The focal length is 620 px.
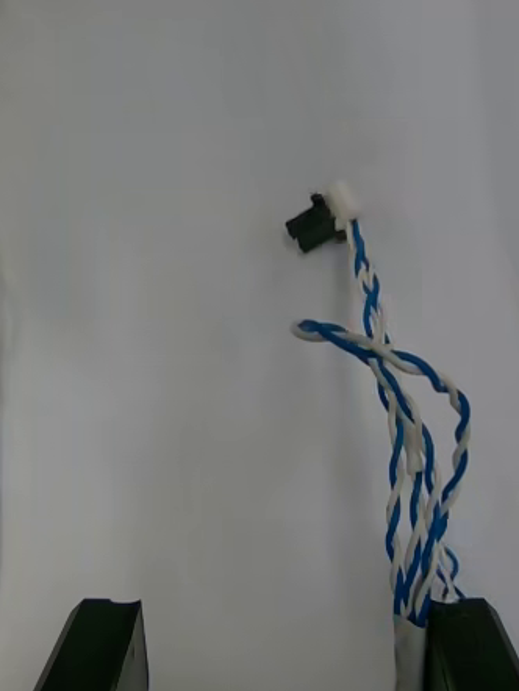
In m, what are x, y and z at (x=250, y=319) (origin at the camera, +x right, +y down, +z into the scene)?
(-0.002, -0.006, 0.146)

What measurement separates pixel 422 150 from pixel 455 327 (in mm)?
41

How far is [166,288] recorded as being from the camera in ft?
0.476

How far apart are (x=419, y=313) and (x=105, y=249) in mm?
74

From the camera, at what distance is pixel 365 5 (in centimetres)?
12.3

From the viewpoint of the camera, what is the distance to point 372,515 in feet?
0.521

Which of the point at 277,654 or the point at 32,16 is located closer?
the point at 32,16

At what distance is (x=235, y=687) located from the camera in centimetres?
17.9

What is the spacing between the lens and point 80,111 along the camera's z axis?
13.5cm

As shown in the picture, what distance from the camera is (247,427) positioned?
154 millimetres

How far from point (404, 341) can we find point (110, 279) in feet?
0.231

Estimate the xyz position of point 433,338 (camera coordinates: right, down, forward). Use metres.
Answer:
(0.041, -0.002, 0.144)

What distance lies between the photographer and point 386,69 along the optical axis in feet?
0.415

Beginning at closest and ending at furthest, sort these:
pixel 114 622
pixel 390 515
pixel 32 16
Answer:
pixel 114 622 → pixel 32 16 → pixel 390 515

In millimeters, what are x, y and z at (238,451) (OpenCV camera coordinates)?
(-5, 26, 156)

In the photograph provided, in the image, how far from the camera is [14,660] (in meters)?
0.182

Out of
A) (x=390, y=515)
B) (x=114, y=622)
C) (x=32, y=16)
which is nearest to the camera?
(x=114, y=622)

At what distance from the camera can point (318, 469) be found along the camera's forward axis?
0.156 metres

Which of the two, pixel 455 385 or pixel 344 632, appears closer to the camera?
pixel 455 385

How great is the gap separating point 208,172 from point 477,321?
0.231ft

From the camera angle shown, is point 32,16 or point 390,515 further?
point 390,515

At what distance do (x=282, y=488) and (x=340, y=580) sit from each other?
0.031m

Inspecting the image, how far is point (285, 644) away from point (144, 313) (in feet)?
0.327
